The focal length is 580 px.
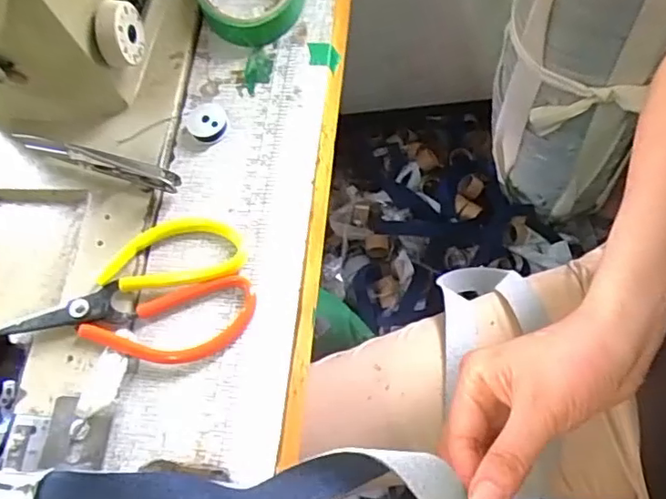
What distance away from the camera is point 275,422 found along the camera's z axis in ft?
1.094

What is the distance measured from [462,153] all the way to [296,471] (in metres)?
0.838

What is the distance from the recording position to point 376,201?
1.042m

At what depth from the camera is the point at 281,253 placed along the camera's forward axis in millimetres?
371

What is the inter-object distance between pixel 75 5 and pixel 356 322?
380 mm

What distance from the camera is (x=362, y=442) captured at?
0.471m

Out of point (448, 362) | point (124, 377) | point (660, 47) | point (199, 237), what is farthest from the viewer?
point (660, 47)

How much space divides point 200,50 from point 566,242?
30.01 inches

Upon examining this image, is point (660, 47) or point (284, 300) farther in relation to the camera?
point (660, 47)

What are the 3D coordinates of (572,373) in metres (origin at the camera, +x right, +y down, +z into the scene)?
(0.124, 0.065, 0.304)

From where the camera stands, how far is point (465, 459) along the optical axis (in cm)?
31.9

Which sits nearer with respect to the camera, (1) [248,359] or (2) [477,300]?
(1) [248,359]

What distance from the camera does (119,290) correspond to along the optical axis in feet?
1.186

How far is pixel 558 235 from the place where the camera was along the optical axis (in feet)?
3.292

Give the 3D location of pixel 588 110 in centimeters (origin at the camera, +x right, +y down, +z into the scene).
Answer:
(31.1, -16.9, 71.3)

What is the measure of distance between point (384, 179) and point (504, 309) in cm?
60.4

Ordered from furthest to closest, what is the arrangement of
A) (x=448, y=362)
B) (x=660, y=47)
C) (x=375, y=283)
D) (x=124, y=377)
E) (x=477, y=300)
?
(x=375, y=283)
(x=660, y=47)
(x=477, y=300)
(x=448, y=362)
(x=124, y=377)

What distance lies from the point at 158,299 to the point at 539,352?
0.225m

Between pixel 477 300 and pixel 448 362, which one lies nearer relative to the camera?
pixel 448 362

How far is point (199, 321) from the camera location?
0.357 meters

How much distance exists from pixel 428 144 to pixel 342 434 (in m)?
0.764

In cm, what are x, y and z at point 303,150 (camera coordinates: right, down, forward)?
(-2.0, -6.8, 40.5)

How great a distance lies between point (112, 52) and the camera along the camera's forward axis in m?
0.381
